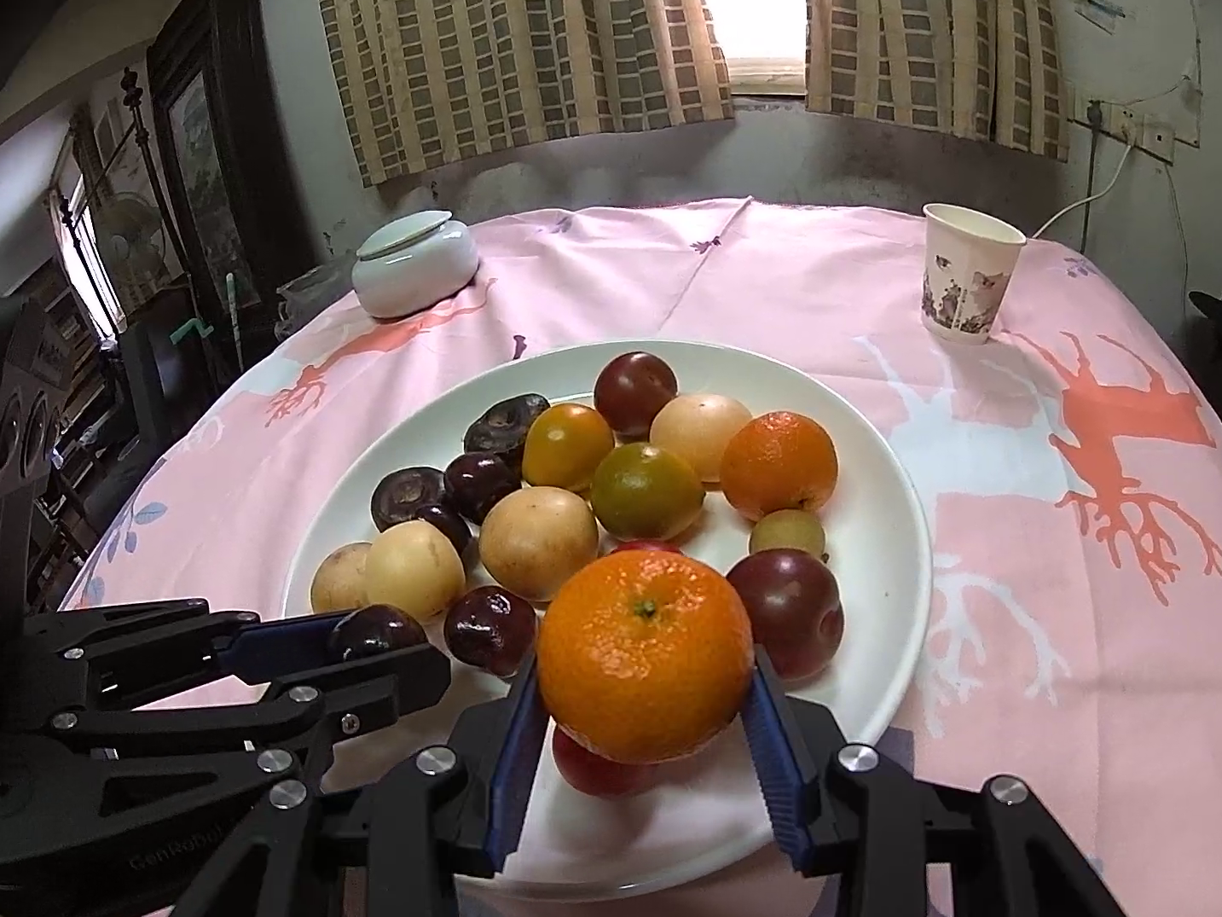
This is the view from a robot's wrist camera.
A robot must accept the correct claim about distance to the camera. Which does it accept: the paper cup is nearer or the orange at (643, 646) is nearer?
A) the orange is nearer B) the paper cup is nearer
Answer: A
If this photo were printed on thin paper, held up to a light and viewed from the back, on which side would the paper cup be: left or right?
A) right B) left
Answer: B
For someone standing across from the camera and looking straight back at it, is the paper cup to the left or right of the orange at (643, 646)?
A) right B) left
Answer: B
If the lens is focused on the orange at (643, 646), should I tell the photographer to turn the focus farther or nearer to sharpen the paper cup?
A) farther B) nearer
Answer: A
